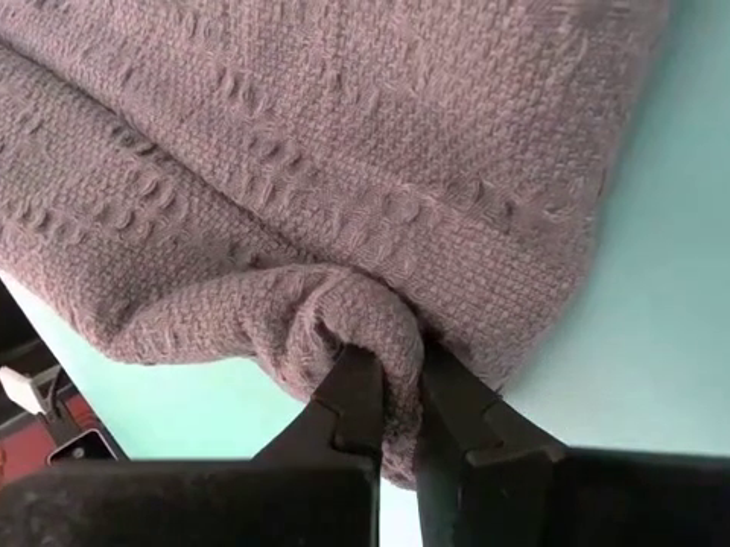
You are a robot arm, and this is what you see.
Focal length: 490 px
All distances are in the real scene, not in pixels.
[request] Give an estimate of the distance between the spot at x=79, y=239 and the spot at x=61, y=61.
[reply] 5.9 cm
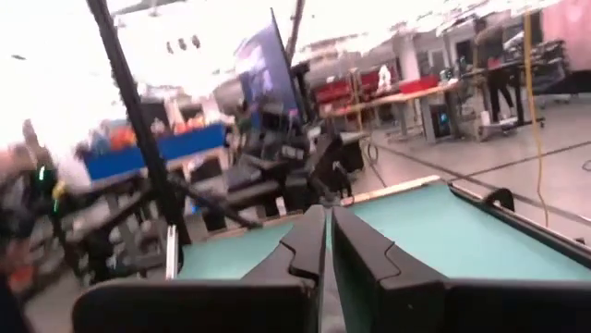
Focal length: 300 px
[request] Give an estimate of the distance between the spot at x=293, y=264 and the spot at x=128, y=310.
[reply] 3.5 cm
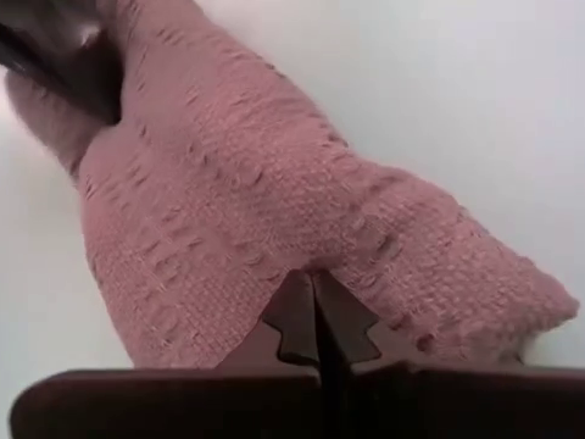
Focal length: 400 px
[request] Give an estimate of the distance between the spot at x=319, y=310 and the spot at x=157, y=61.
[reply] 13.4 cm
